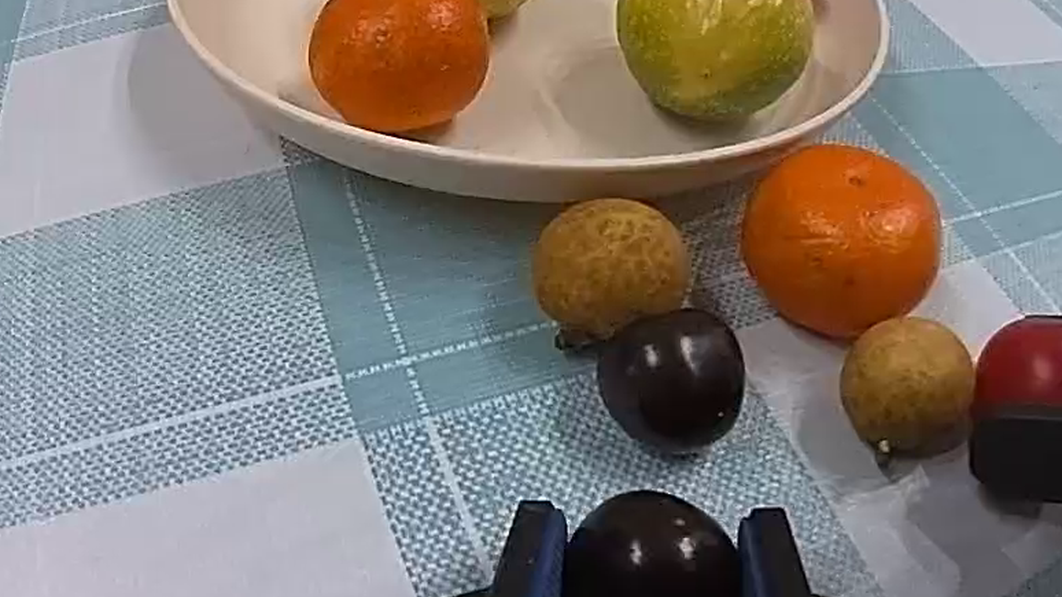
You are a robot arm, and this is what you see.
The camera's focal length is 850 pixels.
**how wide is the yellowish-brown fruit located at (608, 265), more than 0.01 metres? Write 1 for yes and 0 for no.**
1

**The dark round fruit located at (670, 371) — how wide is it in reality in m?**
0.025

**Tell me which of the dark round fruit located at (670, 371) and the cream plate located at (563, 122) is more distant from the lens.**
cream plate

